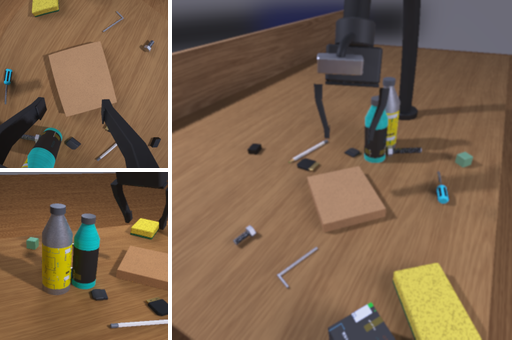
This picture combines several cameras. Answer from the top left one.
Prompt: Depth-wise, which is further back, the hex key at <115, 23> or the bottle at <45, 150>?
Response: the hex key

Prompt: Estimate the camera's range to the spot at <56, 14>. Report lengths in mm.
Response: 258 mm

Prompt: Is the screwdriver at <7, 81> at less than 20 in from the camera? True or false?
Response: true

